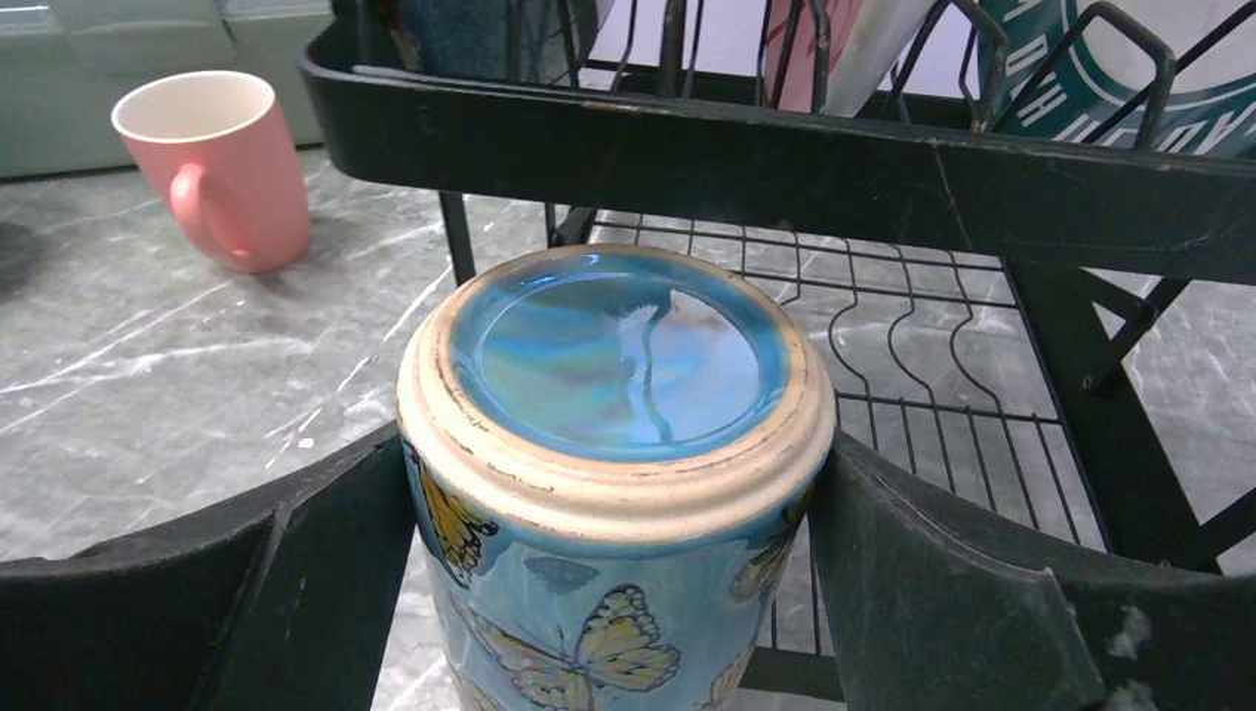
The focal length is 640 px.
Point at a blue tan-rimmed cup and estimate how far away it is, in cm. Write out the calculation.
Pixel: (616, 393)
Endpoints: (411, 477), (812, 477)
Span in pixels = 812 - 411 = 401 px
Physical span ≈ 6.7 cm
Distance = focal length · physical span / span in pixels = 640 · 6.7 / 401 = 10.7 cm
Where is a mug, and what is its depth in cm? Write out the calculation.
Pixel: (251, 184)
Endpoints: (180, 74), (256, 272)
Span in pixels = √((256 - 180)² + (272 - 74)²) = 212 px
Physical span ≈ 12.3 cm
Distance = focal length · physical span / span in pixels = 640 · 12.3 / 212 = 37.1 cm
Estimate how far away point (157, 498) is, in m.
0.310
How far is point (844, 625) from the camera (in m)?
0.115
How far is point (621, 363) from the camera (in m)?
0.119
